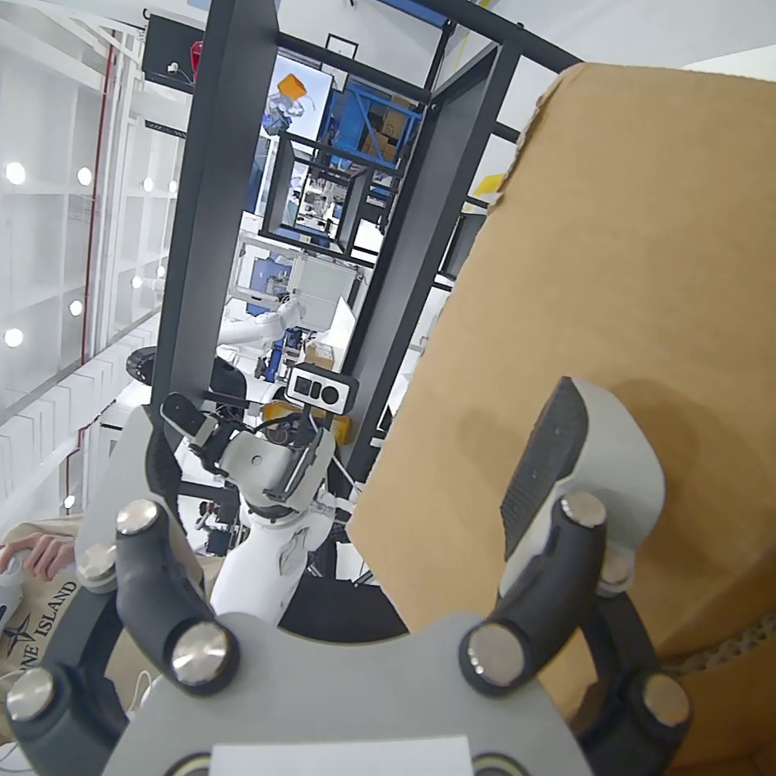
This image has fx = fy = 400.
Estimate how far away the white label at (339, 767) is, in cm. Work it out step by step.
Physical size ≈ 3.1 cm
Endpoints: (210, 767), (472, 767)
Apparent size = 472 - 210 = 262 px
Distance = focal length · physical size / apparent size = 400 · 3.1 / 262 = 4.7 cm
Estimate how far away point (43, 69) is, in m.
3.597
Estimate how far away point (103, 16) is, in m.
2.744
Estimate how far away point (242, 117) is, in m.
0.587
